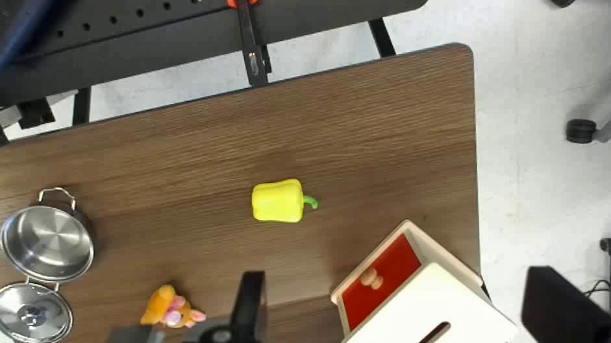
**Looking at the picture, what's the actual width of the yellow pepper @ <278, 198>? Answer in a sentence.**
A gripper closing on the yellow pepper @ <278, 198> needs an opening of about 0.047 m.

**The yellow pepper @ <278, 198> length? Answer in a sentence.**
Along its longest axis, the yellow pepper @ <278, 198> measures 0.075 m.

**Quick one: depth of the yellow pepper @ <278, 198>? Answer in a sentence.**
Seen from the camera, the yellow pepper @ <278, 198> lies at a depth of 0.539 m.

